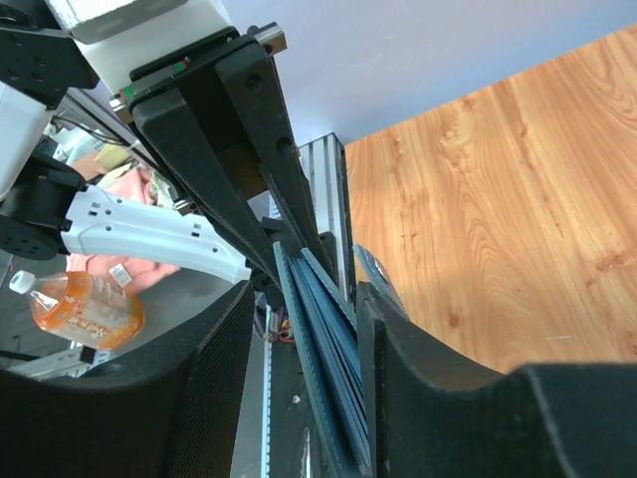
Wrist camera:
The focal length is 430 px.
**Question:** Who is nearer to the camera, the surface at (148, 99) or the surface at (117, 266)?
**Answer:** Should be the surface at (148, 99).

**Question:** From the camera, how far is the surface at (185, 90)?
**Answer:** About 6.9 inches.

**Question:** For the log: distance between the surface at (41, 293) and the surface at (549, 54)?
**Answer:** Best guess: 32.6 inches.

